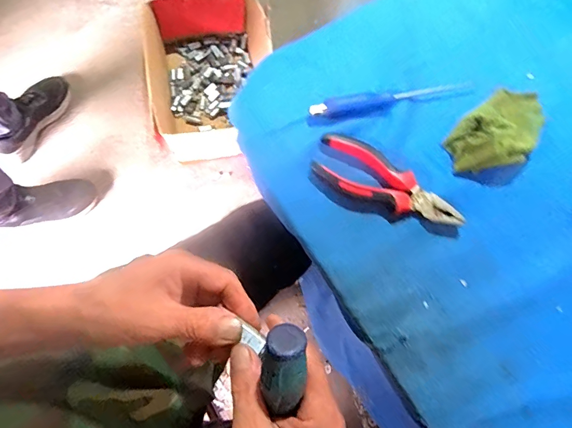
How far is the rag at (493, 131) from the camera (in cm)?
42.1
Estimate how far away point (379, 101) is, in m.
0.408
